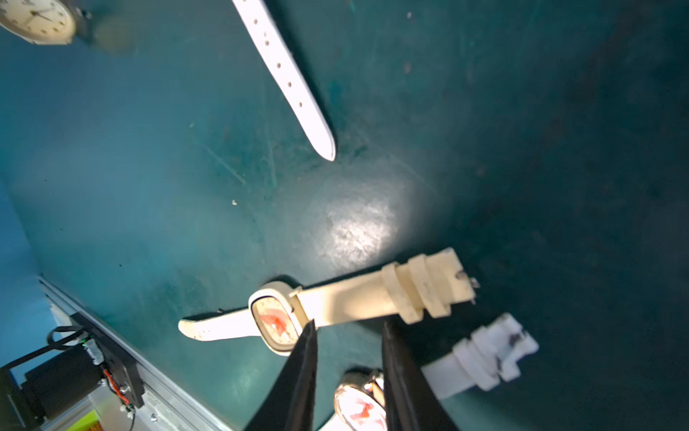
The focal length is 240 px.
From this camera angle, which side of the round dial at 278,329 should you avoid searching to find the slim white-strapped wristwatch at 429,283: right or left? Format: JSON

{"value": "left"}

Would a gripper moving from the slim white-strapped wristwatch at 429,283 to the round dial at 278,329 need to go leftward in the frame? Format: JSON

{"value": "yes"}

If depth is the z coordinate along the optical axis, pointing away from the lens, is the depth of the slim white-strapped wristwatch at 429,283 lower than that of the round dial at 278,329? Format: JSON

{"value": "yes"}

